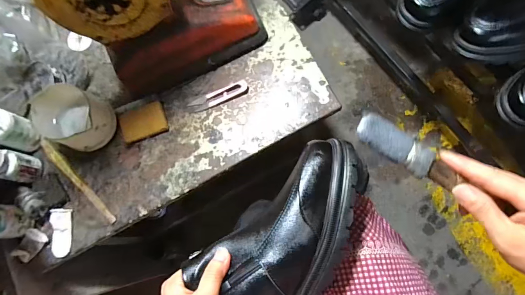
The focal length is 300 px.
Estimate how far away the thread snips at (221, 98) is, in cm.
49.0
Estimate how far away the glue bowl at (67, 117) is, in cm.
46.6
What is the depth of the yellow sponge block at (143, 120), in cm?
49.0
